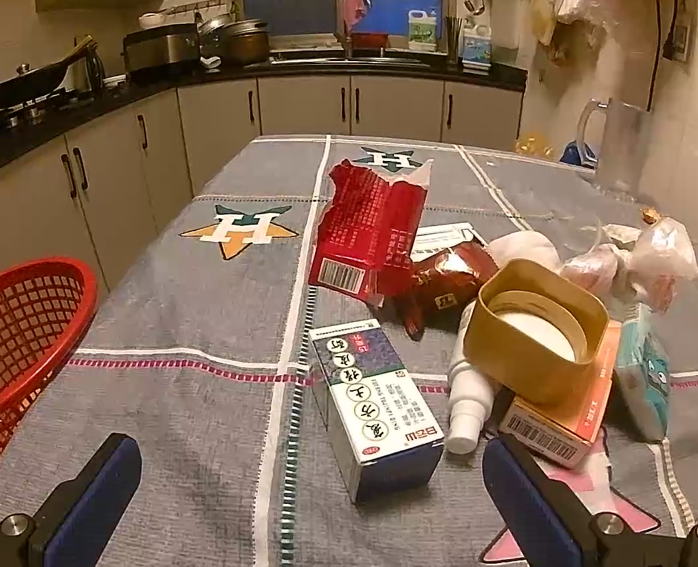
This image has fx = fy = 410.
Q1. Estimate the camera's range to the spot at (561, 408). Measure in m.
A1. 0.16 m or so.

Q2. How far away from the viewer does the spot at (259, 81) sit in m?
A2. Close to 1.44 m.

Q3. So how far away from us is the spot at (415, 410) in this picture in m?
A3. 0.15 m or so.

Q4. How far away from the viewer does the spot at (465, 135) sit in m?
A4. About 1.53 m from the camera.

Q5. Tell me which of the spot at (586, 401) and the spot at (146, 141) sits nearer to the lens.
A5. The nearer one is the spot at (586, 401).

